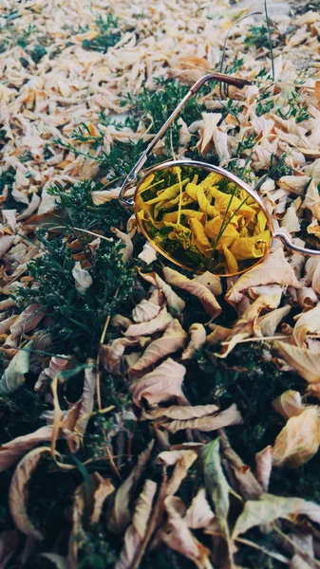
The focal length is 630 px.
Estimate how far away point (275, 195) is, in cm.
24.6
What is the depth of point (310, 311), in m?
0.211
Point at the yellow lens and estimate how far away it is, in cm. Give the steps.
Location: (202, 220)
Opposite edges: (137, 188), (267, 251)
Size in pixels = √((267 − 137)² + (251 − 188)²) = 144 px
True size ≈ 5.1 cm
Depth = focal length × true size ÷ size in pixels = 630 × 5.1 ÷ 144 = 22.3 cm
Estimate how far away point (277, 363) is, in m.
0.202
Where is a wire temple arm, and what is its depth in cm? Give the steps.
Location: (166, 125)
Opposite edges: (119, 198), (222, 73)
Size in pixels = √((222 − 119)² + (198 − 73)²) = 162 px
True size ≈ 6.2 cm
Depth = focal length × true size ÷ size in pixels = 630 × 6.2 ÷ 162 = 24.1 cm
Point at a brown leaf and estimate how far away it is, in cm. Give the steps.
Location: (126, 493)
Opposite edges: (112, 531), (152, 440)
Size in pixels = √((152 − 112)² + (531 − 440)²) = 99 px
True size ≈ 2.9 cm
Depth = focal length × true size ÷ size in pixels = 630 × 2.9 ÷ 99 = 18.5 cm
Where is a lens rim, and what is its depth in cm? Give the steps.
Location: (228, 177)
Opposite edges: (140, 179), (272, 240)
Size in pixels = √((272 − 140)² + (240 − 179)²) = 145 px
True size ≈ 4.7 cm
Depth = focal length × true size ÷ size in pixels = 630 × 4.7 ÷ 145 = 20.4 cm
